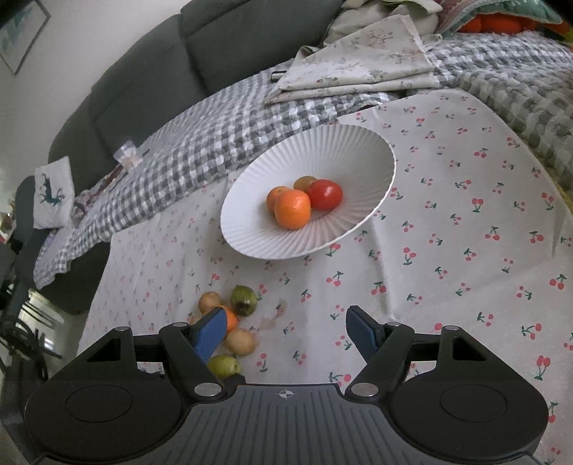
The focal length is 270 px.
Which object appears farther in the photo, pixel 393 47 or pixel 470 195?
pixel 393 47

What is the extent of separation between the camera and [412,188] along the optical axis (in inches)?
10.37

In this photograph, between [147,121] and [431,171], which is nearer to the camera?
[431,171]

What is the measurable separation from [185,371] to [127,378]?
16mm

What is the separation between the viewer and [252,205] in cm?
34.1

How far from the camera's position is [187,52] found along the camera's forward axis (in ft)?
2.50

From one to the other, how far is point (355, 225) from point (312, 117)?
0.26 meters

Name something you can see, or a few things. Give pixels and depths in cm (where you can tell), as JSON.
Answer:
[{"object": "white ribbed bowl", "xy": [355, 150], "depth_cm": 30.4}, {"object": "brownish fruit", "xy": [303, 182], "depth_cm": 31.2}, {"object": "red tomato", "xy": [325, 194], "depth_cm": 27.8}, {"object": "dark sofa", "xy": [143, 79], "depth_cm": 81.2}, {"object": "loose fruit", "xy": [209, 302]}]

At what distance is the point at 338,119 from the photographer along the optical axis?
365 mm

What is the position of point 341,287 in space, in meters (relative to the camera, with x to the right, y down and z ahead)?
(0.050, 0.037, 0.240)

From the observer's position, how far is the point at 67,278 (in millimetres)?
811

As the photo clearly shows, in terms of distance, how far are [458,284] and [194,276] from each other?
315 mm

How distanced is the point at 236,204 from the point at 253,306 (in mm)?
143

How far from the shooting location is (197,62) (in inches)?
30.61

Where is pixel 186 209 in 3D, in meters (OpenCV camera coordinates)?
(-0.190, -0.072, 0.476)

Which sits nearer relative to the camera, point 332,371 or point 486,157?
point 332,371

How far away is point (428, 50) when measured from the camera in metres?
0.34

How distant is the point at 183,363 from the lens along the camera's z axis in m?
0.07
